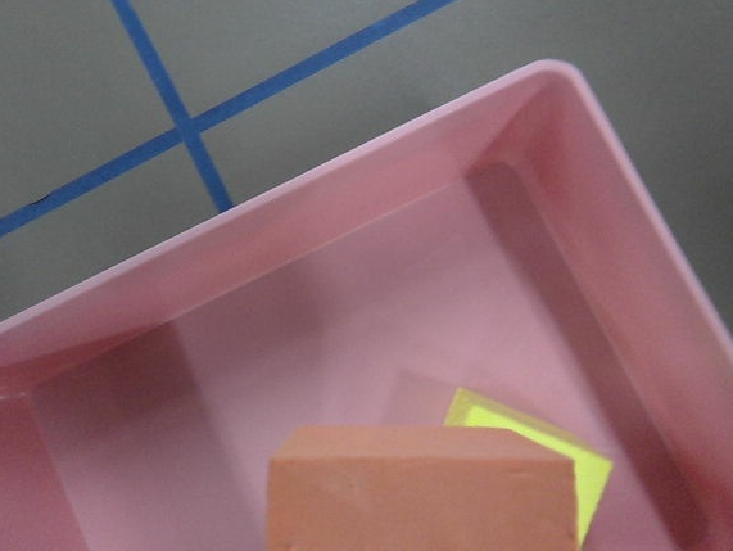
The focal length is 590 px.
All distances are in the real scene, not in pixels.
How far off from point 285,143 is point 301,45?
5.8 cm

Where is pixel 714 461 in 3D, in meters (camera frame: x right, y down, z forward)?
(0.153, 0.082, 0.264)

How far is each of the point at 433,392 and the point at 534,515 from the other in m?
0.209

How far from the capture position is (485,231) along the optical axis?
1.040 ft

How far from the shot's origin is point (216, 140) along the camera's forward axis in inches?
13.23

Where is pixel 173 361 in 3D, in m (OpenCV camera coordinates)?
(-0.105, 0.047, 0.323)

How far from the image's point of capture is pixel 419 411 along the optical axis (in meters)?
0.313

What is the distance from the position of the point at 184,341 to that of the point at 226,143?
0.114 metres

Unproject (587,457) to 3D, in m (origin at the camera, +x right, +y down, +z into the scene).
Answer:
(0.090, 0.074, 0.244)

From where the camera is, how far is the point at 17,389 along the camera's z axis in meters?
0.321

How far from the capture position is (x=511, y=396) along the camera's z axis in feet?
1.020

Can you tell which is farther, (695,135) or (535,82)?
(695,135)

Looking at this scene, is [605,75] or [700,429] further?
[605,75]

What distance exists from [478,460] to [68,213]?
1.011 ft

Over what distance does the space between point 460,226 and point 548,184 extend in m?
0.050

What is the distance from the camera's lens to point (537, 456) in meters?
0.109

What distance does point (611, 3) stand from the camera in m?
0.326

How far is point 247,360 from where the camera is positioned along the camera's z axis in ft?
1.052

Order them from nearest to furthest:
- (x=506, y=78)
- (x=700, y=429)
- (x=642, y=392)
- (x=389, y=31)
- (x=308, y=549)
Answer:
(x=308, y=549) < (x=506, y=78) < (x=700, y=429) < (x=642, y=392) < (x=389, y=31)

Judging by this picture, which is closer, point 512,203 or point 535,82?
point 535,82

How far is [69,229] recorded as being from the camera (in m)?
0.337

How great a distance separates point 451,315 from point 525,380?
0.051 metres

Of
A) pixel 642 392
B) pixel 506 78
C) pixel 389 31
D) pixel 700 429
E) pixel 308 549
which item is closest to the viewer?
pixel 308 549
